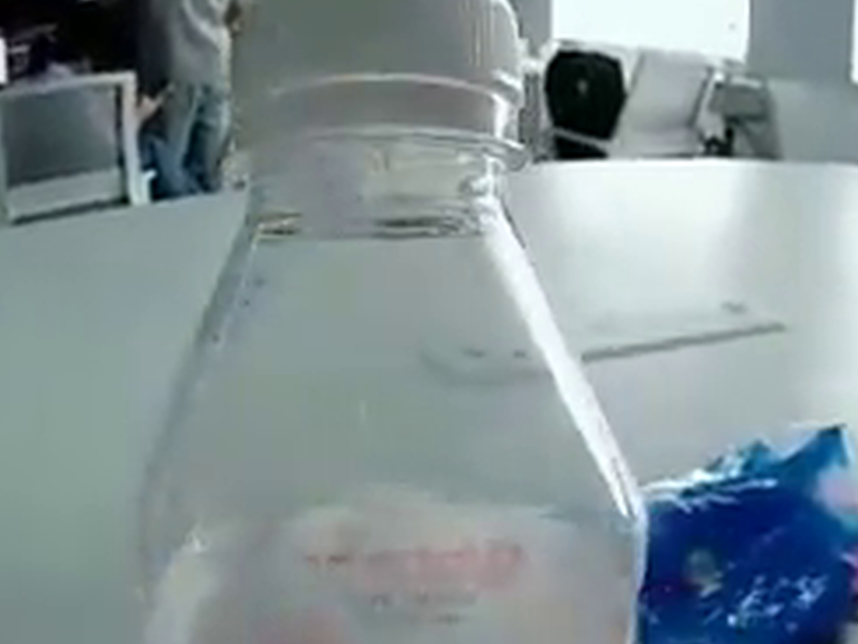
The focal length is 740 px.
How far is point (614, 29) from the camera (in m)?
3.54
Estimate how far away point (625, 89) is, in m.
2.18
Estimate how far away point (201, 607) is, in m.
0.07
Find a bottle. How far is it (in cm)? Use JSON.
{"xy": [390, 530], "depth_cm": 6.4}
